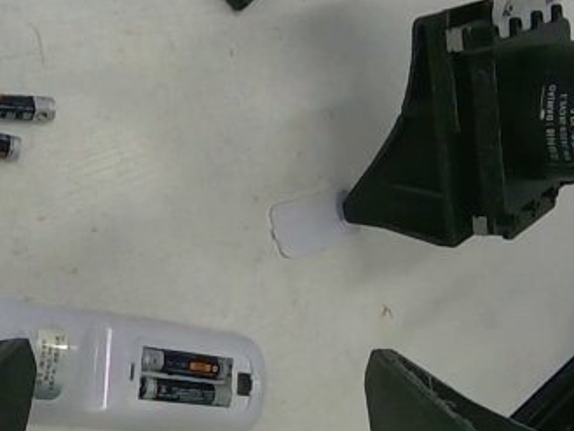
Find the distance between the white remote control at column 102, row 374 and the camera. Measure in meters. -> 0.254 meters
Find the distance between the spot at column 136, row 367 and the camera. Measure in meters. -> 0.265 meters
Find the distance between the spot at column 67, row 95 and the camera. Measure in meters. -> 0.294 meters
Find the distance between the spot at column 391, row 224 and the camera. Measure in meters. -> 0.359 meters
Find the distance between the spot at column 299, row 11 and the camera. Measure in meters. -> 0.399 meters
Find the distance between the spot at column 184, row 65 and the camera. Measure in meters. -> 0.338 meters
